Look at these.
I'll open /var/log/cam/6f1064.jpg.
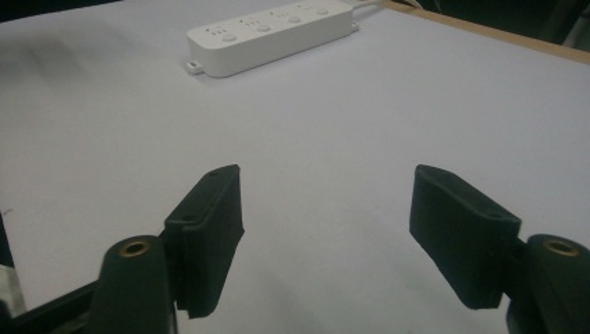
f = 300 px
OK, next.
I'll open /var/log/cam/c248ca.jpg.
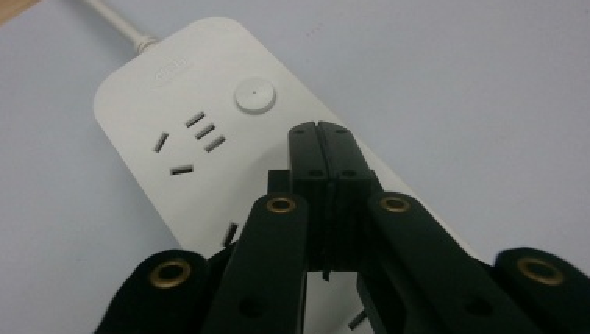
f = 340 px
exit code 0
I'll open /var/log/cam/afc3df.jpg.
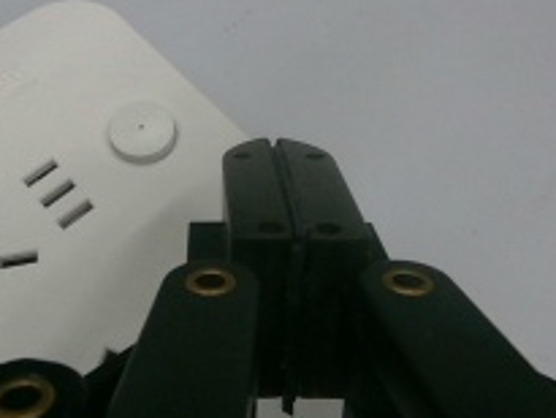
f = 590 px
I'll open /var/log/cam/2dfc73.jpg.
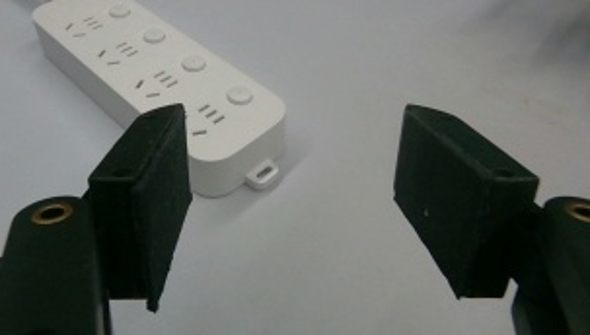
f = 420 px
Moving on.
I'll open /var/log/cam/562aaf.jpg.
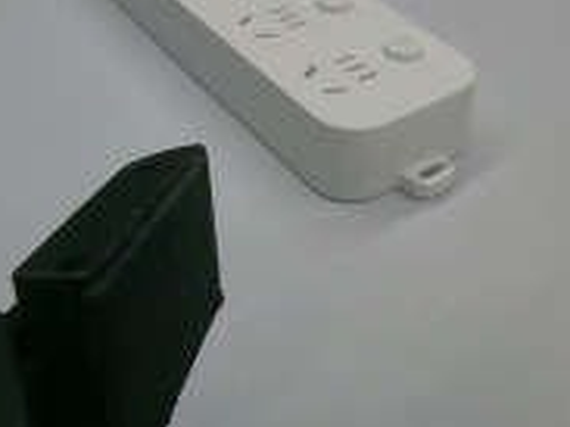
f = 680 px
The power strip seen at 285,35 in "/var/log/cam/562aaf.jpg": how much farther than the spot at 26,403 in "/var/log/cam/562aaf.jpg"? 18.4 cm, approximately.
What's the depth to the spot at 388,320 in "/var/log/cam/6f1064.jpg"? 14.4 cm from the camera.
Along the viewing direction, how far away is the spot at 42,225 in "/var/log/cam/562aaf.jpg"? I'd say 23.3 cm.
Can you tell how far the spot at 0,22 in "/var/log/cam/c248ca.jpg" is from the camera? The depth is 20.9 cm.
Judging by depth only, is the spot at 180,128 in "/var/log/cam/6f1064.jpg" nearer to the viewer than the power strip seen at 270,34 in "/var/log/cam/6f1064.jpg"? Yes
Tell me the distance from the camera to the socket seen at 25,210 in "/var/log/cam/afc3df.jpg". Somewhere near 11.6 cm.
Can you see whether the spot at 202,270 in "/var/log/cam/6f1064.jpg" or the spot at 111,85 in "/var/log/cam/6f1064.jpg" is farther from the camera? The spot at 111,85 in "/var/log/cam/6f1064.jpg" is farther.
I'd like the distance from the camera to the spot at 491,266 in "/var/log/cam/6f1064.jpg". Maybe 7.5 cm.
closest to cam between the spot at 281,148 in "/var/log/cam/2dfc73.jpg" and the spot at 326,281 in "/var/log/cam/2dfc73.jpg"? Looks like the spot at 326,281 in "/var/log/cam/2dfc73.jpg".
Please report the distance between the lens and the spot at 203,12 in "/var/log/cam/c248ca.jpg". 18.1 cm from the camera.
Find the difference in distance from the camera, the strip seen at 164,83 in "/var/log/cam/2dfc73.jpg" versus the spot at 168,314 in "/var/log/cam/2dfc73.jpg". 5.5 cm behind.
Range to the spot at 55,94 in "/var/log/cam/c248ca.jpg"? I'd estimate 16.5 cm.
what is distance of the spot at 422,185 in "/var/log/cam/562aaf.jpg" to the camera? It's roughly 22.8 cm from the lens.
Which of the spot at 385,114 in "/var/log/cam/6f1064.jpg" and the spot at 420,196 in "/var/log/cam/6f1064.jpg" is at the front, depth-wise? The spot at 420,196 in "/var/log/cam/6f1064.jpg" is closer to the camera.
